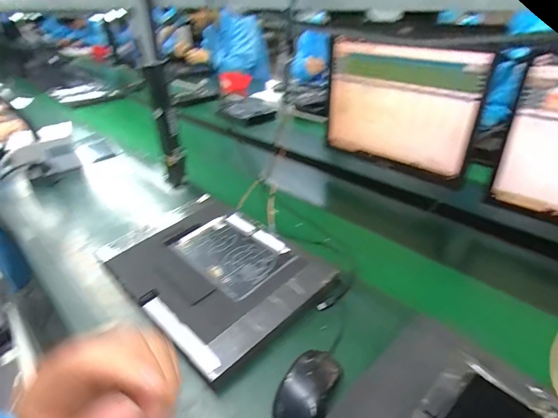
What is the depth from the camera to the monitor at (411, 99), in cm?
78.5
